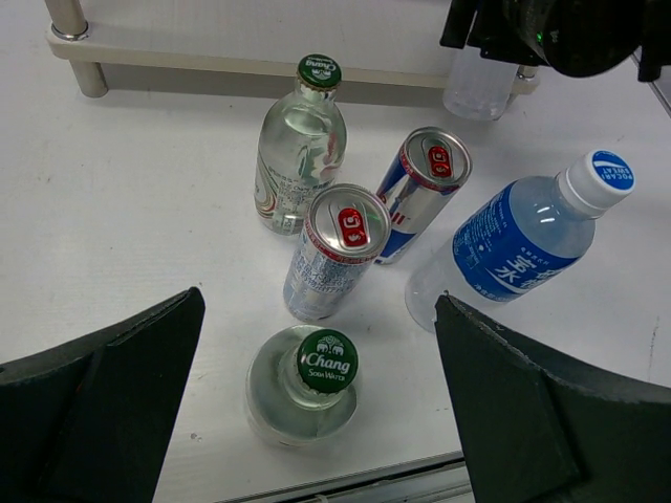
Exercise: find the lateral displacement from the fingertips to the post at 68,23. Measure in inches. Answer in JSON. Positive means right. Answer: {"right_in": -8.6}
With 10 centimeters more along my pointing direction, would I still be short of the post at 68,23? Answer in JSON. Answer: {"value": true}
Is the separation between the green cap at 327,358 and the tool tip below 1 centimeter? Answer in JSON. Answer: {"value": false}
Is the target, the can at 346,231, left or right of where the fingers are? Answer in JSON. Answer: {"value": "right"}
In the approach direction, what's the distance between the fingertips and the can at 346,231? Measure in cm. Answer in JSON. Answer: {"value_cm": 8.5}
